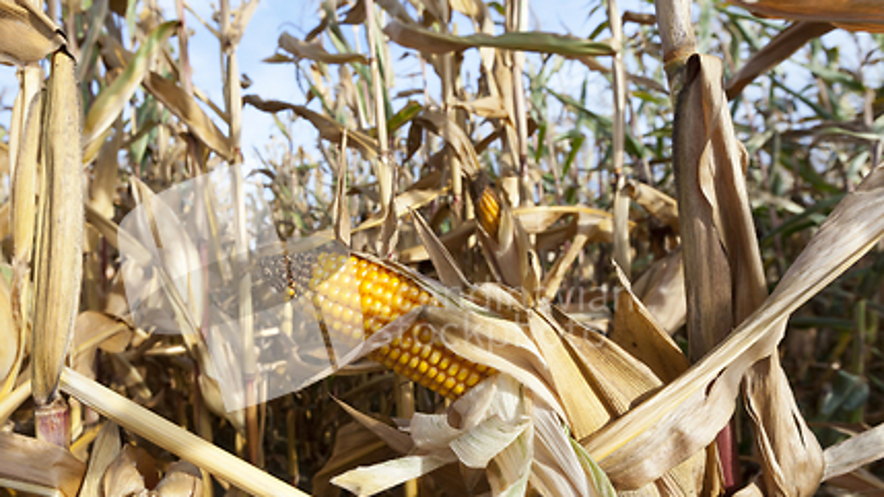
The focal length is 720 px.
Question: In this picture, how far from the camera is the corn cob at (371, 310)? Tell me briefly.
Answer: Depth: 46.4 cm.

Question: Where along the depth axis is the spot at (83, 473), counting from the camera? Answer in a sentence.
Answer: It's 41.0 cm away.

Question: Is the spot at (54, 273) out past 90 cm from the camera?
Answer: no

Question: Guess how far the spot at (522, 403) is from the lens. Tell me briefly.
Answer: 45.4 cm from the camera.

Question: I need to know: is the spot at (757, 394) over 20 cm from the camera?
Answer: yes

